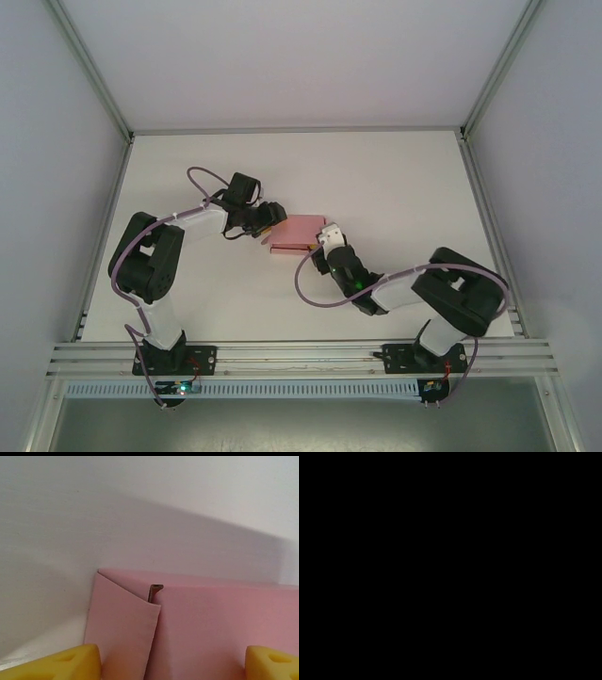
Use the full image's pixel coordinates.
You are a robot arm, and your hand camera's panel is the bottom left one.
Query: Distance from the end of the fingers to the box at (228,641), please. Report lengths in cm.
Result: 1.9 cm
